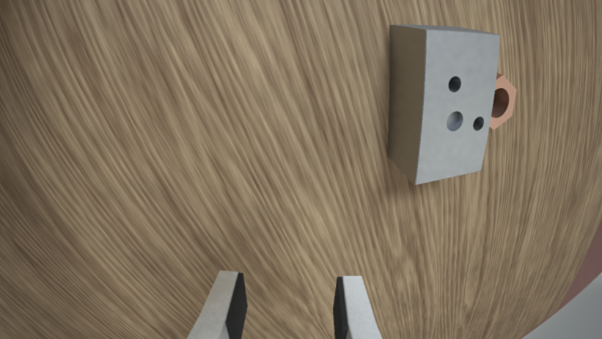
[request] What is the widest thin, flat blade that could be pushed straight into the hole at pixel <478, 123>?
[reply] roughly 1.0 centimetres
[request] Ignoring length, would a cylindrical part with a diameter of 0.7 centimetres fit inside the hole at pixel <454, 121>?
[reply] yep
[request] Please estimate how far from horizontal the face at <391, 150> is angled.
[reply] roughly 90°
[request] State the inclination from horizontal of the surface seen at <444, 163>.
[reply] roughly 0°
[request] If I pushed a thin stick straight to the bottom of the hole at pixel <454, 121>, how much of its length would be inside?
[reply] roughly 0.5 centimetres
